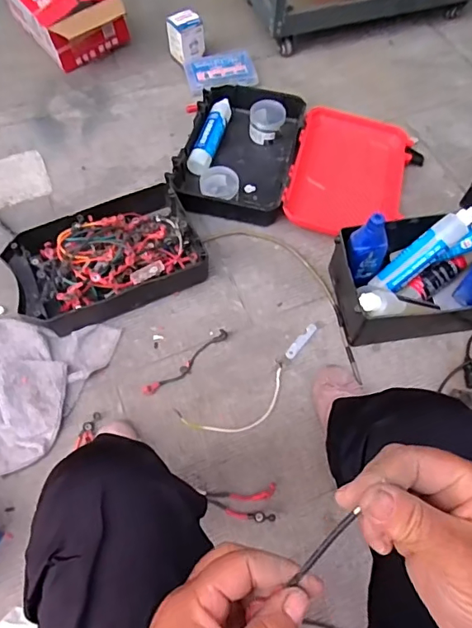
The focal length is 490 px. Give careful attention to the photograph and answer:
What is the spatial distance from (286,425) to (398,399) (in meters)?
0.425

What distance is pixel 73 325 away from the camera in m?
0.920

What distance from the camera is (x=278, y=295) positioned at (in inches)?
39.02

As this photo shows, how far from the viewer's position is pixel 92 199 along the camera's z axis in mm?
1090

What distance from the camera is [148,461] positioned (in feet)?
1.340

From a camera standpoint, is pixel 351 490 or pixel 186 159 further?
pixel 186 159

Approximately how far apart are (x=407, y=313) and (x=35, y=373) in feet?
2.133

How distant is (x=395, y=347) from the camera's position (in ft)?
3.099

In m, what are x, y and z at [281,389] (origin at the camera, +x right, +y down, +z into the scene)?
(0.083, 0.138, 0.896)

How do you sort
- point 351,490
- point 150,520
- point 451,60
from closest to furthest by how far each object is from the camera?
point 351,490
point 150,520
point 451,60

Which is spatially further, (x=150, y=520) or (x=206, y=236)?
(x=206, y=236)

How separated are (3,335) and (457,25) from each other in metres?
1.454

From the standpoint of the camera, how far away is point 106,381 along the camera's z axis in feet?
2.941

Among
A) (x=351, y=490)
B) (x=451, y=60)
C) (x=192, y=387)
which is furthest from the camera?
(x=451, y=60)

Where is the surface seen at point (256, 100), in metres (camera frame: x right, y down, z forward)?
(0.049, -0.516, 1.183)

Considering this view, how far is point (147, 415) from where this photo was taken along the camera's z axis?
2.857 feet

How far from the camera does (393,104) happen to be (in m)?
1.283

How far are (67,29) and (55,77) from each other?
0.477 feet

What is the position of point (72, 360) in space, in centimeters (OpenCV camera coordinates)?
(-30.0, 8.5, 89.8)

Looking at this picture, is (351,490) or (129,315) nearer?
(351,490)

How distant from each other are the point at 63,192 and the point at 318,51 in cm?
78.8

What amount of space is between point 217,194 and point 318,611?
801 mm

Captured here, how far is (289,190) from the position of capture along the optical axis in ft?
3.393
